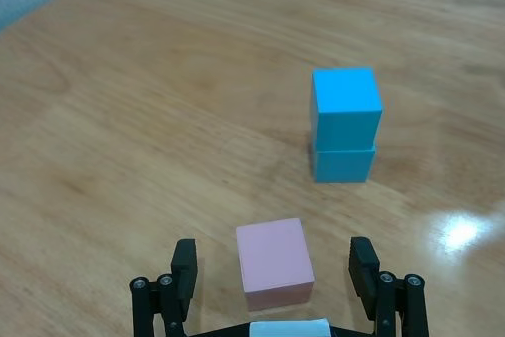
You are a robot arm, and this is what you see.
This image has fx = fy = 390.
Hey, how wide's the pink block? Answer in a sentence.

The breadth of the pink block is about 2.9 centimeters.

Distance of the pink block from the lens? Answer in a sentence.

The range from the camera to the pink block is 16.7 centimeters.

